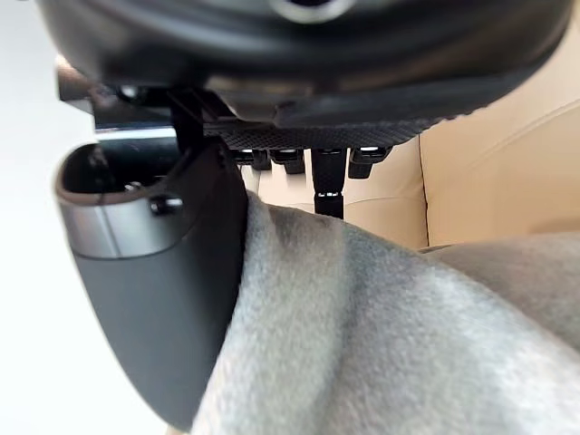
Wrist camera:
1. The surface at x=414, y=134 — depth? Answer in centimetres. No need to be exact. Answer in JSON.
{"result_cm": 8}
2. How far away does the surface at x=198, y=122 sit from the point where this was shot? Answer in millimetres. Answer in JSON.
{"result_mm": 58}
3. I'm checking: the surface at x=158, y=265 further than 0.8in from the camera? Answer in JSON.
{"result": true}
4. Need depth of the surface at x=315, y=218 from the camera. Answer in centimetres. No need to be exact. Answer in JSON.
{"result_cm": 9}
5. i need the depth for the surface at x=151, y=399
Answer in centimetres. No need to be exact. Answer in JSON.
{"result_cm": 6}
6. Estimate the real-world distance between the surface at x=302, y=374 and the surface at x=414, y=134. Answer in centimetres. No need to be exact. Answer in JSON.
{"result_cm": 7}
